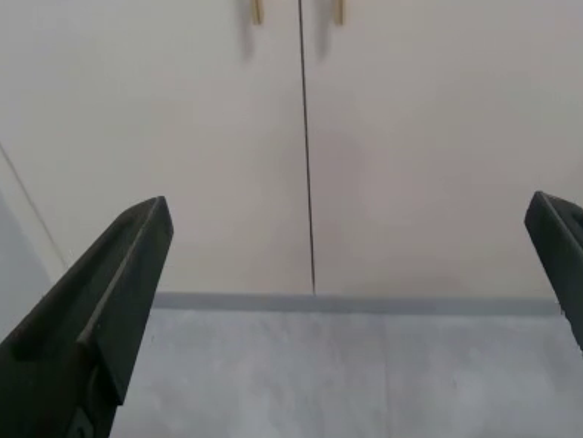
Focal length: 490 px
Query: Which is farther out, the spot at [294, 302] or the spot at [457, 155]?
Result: spot at [294, 302]
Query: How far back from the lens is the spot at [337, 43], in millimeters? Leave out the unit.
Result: 506
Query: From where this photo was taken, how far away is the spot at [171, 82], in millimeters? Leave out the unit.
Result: 553
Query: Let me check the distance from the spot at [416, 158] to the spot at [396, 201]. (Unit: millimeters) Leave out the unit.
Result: 77
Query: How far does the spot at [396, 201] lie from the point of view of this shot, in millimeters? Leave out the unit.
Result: 656
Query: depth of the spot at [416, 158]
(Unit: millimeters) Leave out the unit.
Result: 602
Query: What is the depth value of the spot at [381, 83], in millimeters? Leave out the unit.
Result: 535
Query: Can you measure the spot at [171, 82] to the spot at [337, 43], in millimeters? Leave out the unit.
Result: 193
